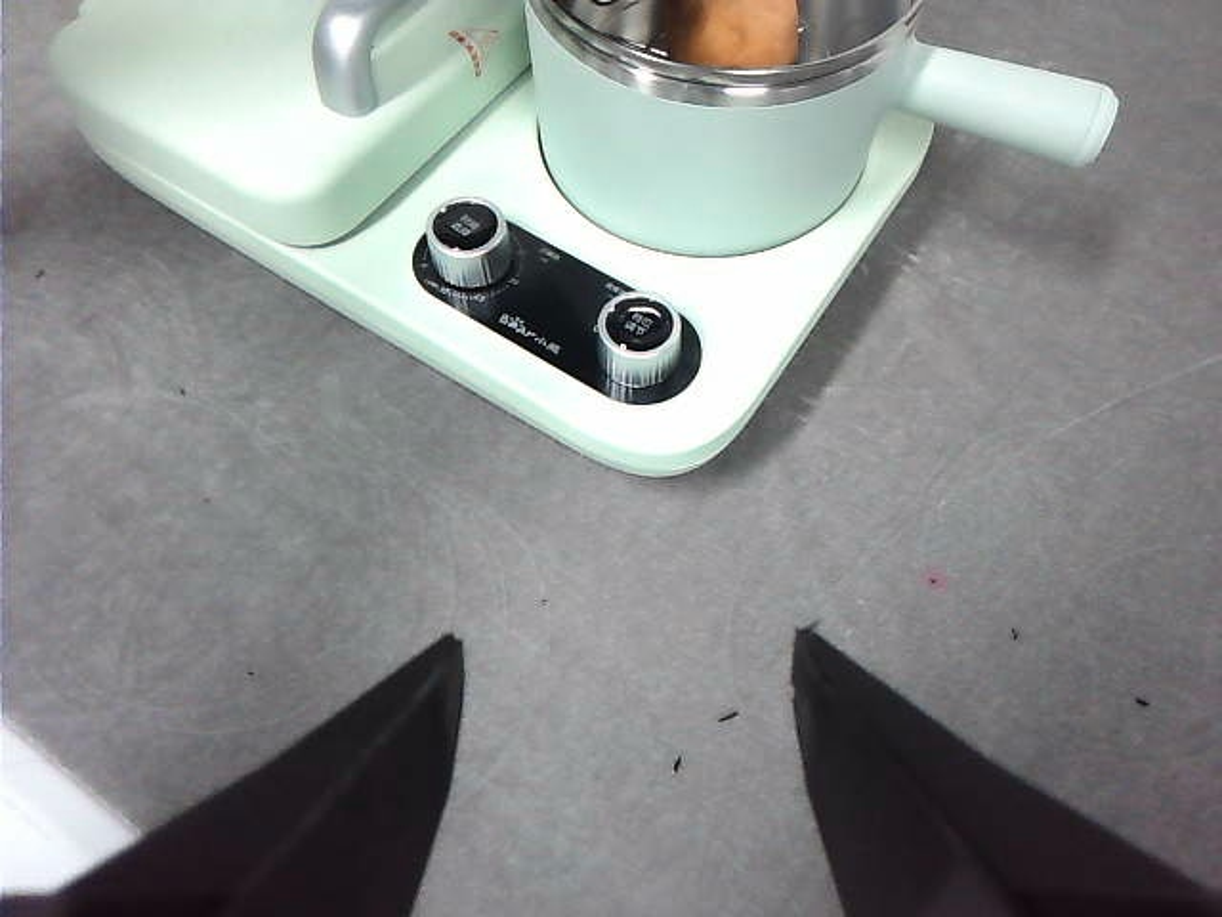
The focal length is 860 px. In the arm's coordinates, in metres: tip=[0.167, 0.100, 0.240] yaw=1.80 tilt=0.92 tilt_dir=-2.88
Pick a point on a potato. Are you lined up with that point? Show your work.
Potato: at (730, 31)
Spot straight below the gripper: (645, 858)
Offset right in the image ≈ 0.035 m
Offset up in the image ≈ 0.269 m
Image right, in the arm's axes = (cos(yaw), sin(yaw)) = (cos(1.80), sin(1.80)) = (-0.227, 0.974)
Image up, in the arm's axes = (-sin(yaw), cos(yaw)) = (-0.974, -0.227)
Move = offset right × image right + offset up × image up = 0.035 × (-0.227, 0.974) + 0.269 × (-0.974, -0.227) = (-0.270, -0.027) m
Goal = tip + move = (0.167, 0.100) + (-0.270, -0.027) = (-0.103, 0.073) m
Distance to move = √((-0.270)² + (-0.027)²) = 0.271 m
Lined up (within 0.02 m)? 0.271 ≥ 0.02, so no
